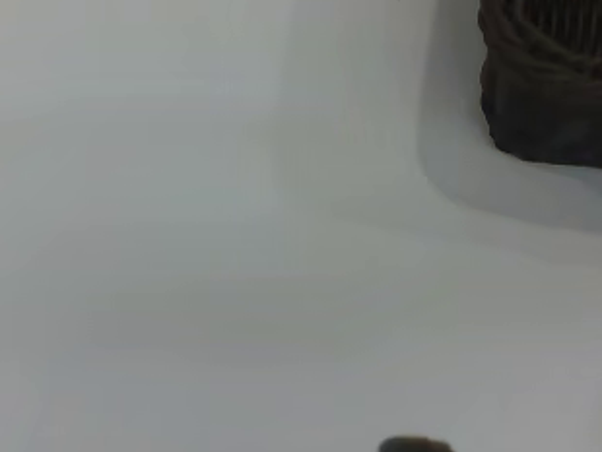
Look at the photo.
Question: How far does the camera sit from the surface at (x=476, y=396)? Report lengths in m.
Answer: 0.496 m

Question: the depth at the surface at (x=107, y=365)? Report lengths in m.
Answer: 0.494 m

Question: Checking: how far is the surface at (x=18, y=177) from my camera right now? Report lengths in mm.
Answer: 530 mm

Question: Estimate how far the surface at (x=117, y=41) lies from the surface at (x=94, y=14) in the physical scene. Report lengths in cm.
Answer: 2.0 cm

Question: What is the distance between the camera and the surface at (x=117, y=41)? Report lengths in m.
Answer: 0.564 m

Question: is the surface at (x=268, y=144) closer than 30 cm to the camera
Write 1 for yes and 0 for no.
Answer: 0

